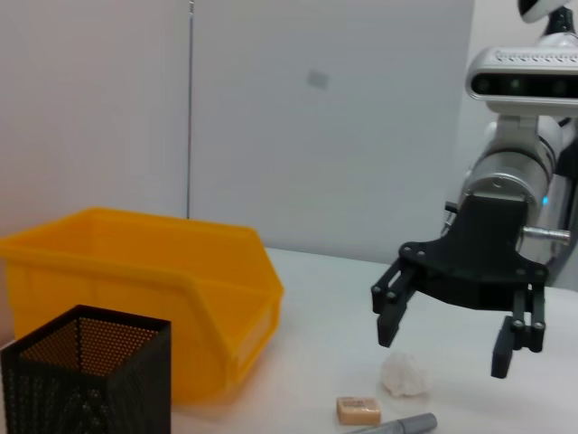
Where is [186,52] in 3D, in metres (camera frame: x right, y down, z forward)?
(-0.146, -0.253, 0.840)

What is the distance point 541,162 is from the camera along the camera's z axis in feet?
1.434

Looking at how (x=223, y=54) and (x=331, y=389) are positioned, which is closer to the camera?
(x=331, y=389)

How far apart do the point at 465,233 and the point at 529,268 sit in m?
0.052

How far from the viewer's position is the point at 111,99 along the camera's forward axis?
66.7 centimetres

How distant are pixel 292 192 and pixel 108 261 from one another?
1.522ft

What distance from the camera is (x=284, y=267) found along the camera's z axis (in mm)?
779

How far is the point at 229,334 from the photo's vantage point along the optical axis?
1.777 ft

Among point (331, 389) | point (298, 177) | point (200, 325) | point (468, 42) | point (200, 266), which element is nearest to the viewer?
point (200, 325)

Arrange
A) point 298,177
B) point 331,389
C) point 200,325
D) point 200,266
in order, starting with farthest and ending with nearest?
point 298,177, point 200,266, point 331,389, point 200,325

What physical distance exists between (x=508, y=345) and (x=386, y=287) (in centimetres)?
7.9

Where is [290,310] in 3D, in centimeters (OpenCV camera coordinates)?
(0.9, 10.6, 63.8)

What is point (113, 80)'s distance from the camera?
0.667m

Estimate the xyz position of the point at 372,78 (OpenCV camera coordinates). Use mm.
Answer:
(129, -202, 793)

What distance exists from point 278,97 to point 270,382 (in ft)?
1.547

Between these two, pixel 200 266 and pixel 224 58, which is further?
pixel 224 58

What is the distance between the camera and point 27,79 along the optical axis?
0.533 metres

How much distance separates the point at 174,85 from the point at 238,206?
0.689ft

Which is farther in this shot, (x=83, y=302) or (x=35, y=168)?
(x=35, y=168)

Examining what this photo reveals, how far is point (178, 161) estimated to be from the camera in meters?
0.853

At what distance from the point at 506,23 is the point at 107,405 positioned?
2.369m

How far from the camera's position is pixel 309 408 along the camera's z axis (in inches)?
17.97

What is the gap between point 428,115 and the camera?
0.790 meters
